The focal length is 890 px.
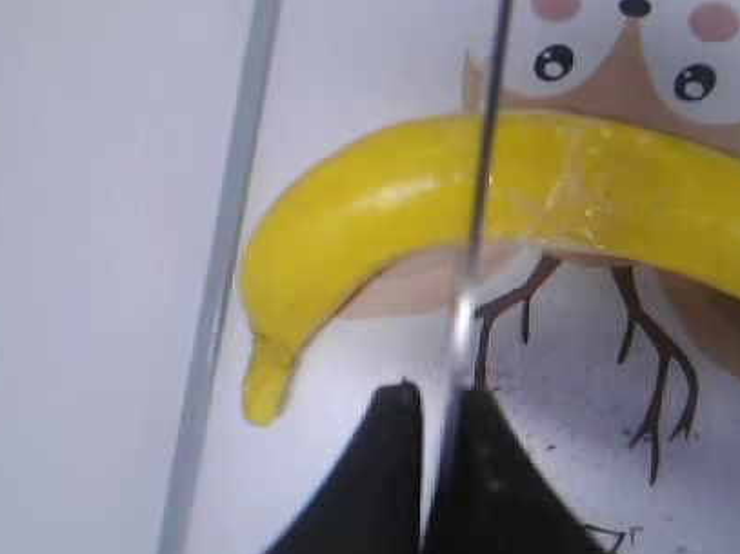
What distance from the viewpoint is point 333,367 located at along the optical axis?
0.26 m

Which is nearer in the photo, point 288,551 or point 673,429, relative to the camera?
point 288,551

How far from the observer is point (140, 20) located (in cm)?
27.4

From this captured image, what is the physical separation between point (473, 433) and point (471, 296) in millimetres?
150

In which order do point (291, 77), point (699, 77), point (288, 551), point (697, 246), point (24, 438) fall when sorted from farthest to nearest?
point (24, 438)
point (291, 77)
point (699, 77)
point (697, 246)
point (288, 551)

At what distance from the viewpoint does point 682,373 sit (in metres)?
0.24

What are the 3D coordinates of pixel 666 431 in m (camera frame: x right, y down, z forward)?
(0.080, 0.042, 0.242)

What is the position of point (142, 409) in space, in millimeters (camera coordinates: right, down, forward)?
(-69, 40, 279)

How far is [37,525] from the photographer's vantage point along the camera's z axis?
0.944ft

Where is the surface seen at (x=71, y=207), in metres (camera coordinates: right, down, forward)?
(-0.092, -0.022, 0.281)

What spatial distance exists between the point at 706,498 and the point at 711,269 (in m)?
0.07

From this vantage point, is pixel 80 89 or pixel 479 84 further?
pixel 80 89

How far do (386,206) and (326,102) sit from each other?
5.2 cm

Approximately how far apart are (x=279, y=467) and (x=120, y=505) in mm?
54

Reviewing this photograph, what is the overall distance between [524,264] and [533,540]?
0.561 ft

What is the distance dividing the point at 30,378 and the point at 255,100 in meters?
0.11

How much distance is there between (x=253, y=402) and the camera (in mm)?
252

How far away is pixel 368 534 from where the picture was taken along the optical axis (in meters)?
0.08

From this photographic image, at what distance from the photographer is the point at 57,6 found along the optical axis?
27.9cm

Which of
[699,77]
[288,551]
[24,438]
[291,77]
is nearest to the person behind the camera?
[288,551]

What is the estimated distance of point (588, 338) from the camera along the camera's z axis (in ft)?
0.80

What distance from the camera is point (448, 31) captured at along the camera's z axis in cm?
25.1

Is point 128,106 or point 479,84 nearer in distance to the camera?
point 479,84
